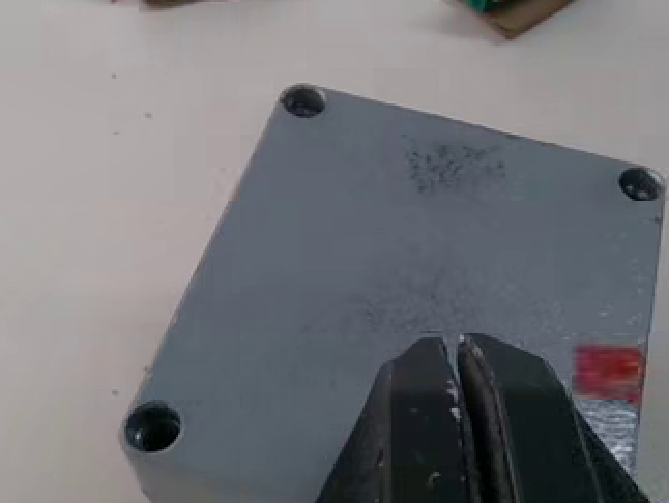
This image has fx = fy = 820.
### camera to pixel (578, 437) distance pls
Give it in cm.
7.0

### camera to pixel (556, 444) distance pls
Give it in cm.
6.9

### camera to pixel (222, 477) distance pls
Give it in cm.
10.7

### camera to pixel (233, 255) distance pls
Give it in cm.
12.7

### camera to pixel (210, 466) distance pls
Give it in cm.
10.7

